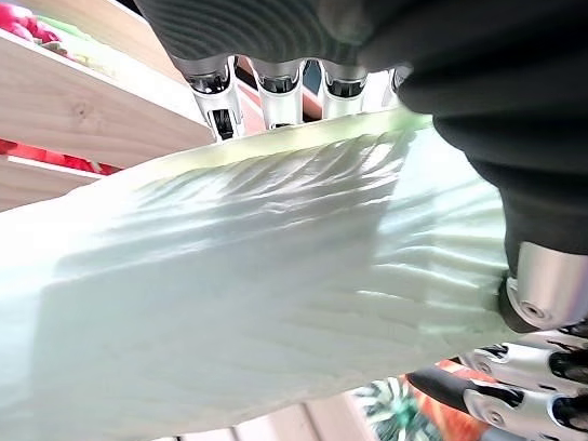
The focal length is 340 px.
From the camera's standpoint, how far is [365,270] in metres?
0.110

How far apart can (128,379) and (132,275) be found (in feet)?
0.103

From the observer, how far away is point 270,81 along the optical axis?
127 mm

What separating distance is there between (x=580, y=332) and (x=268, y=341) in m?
0.111

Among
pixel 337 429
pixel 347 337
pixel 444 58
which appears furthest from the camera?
pixel 337 429

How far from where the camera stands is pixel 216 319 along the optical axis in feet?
0.347

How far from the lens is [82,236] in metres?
0.117

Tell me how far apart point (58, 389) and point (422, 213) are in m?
0.125

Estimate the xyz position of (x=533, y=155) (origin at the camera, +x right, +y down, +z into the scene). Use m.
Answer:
(0.039, -0.011, 0.053)

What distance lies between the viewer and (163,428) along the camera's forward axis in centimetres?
10.9

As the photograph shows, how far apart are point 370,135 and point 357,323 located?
0.070 metres

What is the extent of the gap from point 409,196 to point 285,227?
45 millimetres

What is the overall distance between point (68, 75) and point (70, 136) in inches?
1.87

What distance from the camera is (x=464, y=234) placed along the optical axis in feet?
0.369

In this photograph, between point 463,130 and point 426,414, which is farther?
point 426,414

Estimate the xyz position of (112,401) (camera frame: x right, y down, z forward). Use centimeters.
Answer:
(-5.4, 5.4, 10.4)

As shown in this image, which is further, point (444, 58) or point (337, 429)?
point (337, 429)

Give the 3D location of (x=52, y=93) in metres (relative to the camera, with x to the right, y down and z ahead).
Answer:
(-0.163, -0.086, 0.247)

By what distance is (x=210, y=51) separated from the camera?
9.0 centimetres

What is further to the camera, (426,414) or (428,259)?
(426,414)

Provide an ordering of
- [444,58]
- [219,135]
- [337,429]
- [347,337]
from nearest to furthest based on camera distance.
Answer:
[444,58]
[347,337]
[219,135]
[337,429]

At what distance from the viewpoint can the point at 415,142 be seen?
0.414 ft

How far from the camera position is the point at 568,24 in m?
0.039
